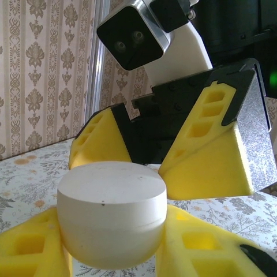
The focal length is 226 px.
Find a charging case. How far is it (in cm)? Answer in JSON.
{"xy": [110, 213], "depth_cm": 6.3}
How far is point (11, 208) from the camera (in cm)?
44.3
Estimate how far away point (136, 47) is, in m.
0.155
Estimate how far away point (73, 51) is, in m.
0.790
